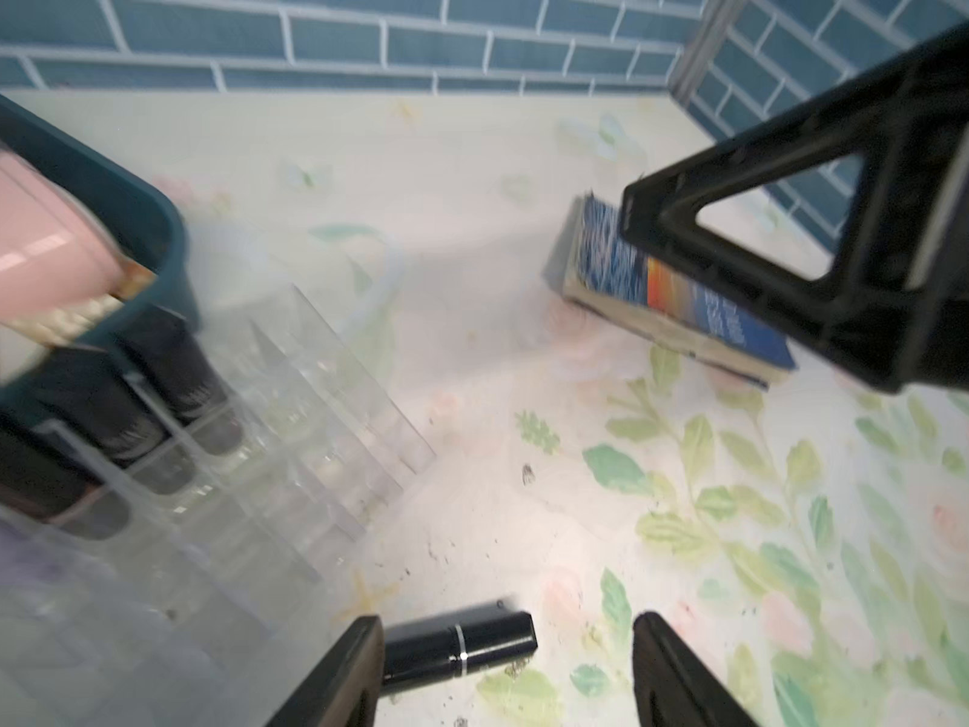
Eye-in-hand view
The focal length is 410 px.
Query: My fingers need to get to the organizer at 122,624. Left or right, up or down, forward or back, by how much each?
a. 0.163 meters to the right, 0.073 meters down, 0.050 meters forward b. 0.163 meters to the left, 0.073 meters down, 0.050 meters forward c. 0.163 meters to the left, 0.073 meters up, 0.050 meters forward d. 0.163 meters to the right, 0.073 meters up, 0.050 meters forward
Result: b.
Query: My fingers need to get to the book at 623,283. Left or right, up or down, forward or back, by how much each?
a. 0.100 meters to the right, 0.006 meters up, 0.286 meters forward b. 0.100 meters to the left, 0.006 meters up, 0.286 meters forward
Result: a.
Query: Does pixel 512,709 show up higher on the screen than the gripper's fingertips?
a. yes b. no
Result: b.
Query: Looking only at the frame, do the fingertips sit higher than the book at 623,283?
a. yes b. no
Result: b.
